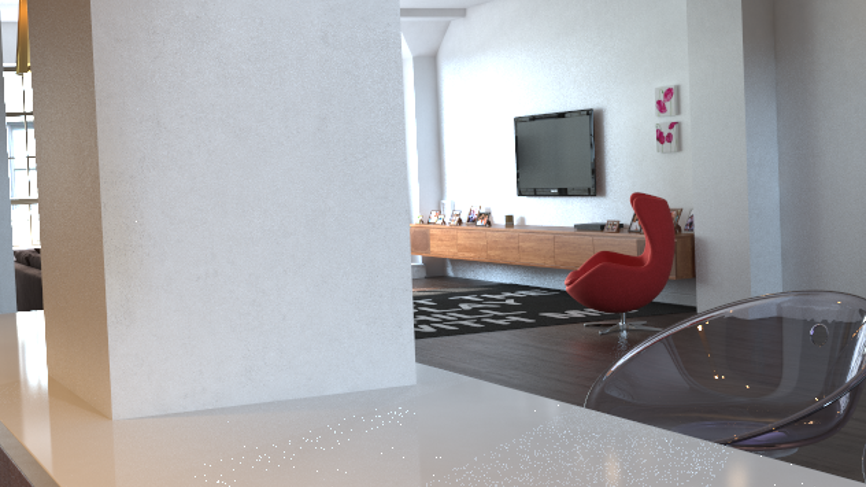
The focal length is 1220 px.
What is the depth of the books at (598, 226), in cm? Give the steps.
Edges: (573, 226), (623, 226)
Physical span ~ 45.3 cm
Span in pixels = 623 - 573 = 50 px
Distance from the camera = focal length * physical span / span in pixels = 1220 * 45.3 / 50 = 1105.3 cm
